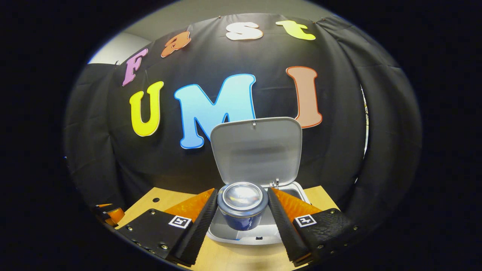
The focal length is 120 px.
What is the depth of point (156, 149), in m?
0.52
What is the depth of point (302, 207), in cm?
8.6
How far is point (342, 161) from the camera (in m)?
0.47
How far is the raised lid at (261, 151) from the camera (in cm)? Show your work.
Actual span ≈ 19.5 cm
Edges: (212, 151), (301, 151)
Span in pixels = 301 - 212 = 89 px
Distance from the camera = focal length × actual span / span in pixels = 120 × 19.5 / 89 = 26.3 cm
